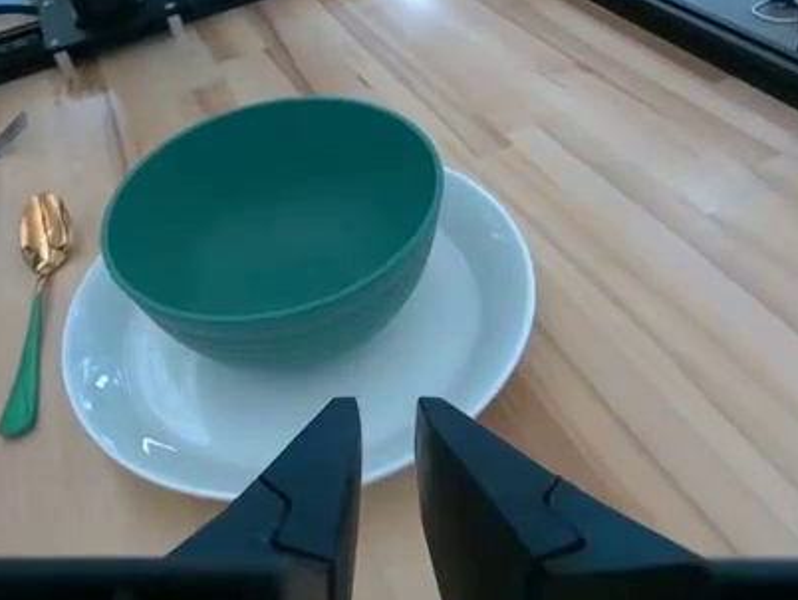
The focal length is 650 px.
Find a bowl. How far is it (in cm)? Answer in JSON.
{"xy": [270, 221], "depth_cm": 34.8}
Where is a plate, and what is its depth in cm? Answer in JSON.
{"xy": [191, 418], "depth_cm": 29.4}
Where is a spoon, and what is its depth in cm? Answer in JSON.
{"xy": [46, 235], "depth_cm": 39.3}
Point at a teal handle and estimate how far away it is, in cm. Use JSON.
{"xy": [24, 396], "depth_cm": 32.4}
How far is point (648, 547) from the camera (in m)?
0.06
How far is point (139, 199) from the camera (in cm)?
30.7
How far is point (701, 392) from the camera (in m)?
0.27
